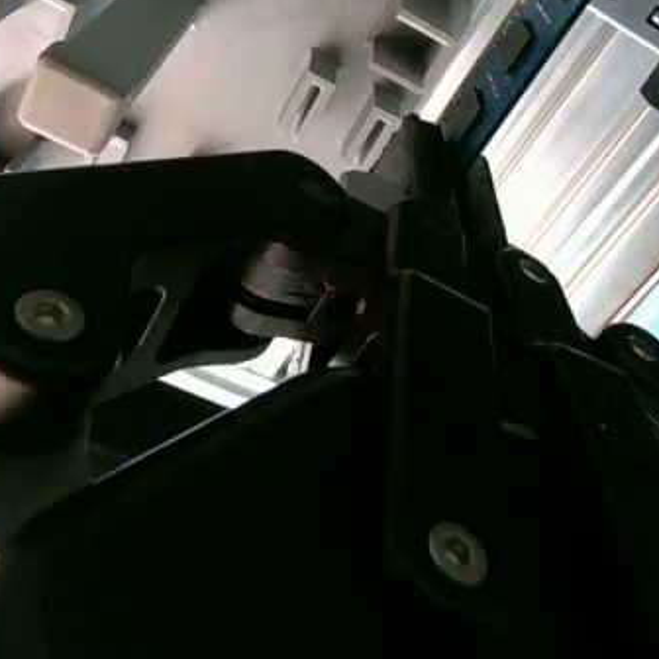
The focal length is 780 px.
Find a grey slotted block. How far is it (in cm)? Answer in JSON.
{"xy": [89, 79], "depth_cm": 24.7}
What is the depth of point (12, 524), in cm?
6.8
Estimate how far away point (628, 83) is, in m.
0.398
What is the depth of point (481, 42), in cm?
38.5
